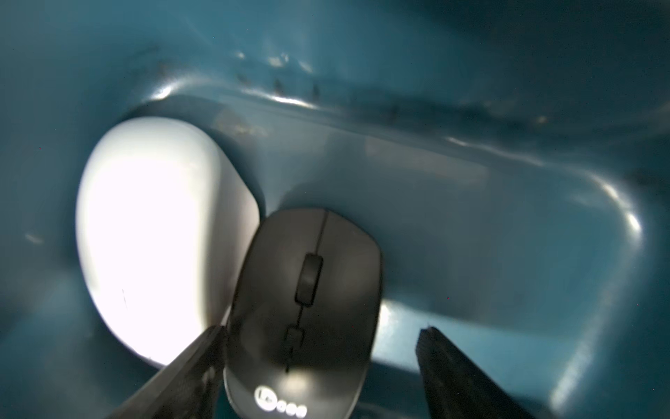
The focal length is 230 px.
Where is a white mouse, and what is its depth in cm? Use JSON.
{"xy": [168, 219], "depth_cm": 8.0}
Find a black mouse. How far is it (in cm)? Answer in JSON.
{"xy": [308, 293], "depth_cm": 8.5}
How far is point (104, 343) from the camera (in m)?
0.11
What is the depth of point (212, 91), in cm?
9.6
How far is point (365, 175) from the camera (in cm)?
9.7
